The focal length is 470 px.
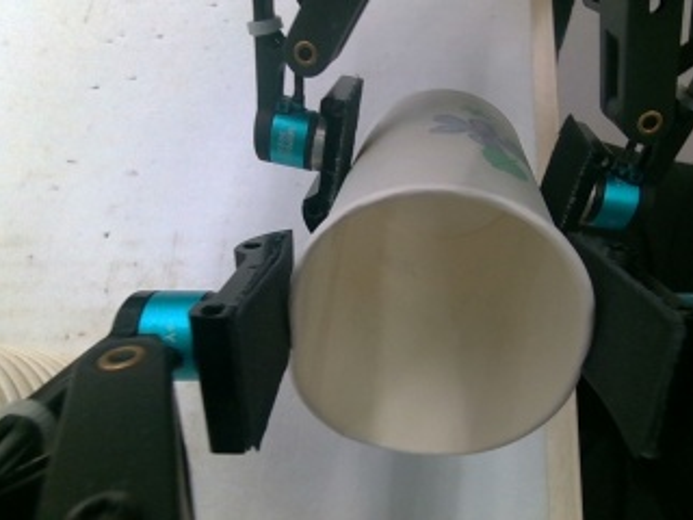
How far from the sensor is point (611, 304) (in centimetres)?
7.2

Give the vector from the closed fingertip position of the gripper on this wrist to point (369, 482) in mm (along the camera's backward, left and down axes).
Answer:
(-73, 10, 81)

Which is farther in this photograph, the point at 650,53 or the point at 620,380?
the point at 650,53

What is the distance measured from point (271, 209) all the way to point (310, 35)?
0.12 meters

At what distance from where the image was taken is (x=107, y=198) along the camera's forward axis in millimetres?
233

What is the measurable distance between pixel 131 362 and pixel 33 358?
0.12 m

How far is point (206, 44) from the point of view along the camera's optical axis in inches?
9.95

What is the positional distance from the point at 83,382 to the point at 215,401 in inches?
0.73

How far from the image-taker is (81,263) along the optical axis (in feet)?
0.74

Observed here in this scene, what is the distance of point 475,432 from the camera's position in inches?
3.32

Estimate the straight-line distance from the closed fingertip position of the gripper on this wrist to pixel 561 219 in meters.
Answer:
0.04

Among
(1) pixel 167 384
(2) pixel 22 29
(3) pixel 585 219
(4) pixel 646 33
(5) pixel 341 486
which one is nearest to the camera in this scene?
(1) pixel 167 384

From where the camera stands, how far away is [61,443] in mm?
54

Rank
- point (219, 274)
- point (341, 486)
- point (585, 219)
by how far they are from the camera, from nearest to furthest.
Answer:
point (585, 219) → point (341, 486) → point (219, 274)

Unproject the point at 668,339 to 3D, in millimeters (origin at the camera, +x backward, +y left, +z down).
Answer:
(-60, -44, 11)

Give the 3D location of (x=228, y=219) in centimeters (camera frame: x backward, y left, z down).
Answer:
(-22.3, 5.4, -1.9)

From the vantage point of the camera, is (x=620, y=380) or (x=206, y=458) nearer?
(x=620, y=380)

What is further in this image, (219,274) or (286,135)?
(219,274)

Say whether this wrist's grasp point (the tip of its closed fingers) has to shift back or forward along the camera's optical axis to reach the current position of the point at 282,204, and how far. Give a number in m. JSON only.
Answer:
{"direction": "forward", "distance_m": 0.110}

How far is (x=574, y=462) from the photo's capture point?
0.587 ft

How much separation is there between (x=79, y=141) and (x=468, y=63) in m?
0.20

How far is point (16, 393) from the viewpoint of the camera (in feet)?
0.46

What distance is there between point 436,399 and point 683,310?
0.04m

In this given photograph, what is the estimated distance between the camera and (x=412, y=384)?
88 mm

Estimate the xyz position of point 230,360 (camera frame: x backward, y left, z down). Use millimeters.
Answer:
(-71, 17, 15)

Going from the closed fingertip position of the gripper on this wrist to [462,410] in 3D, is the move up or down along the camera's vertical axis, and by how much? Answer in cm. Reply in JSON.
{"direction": "down", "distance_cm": 2.0}
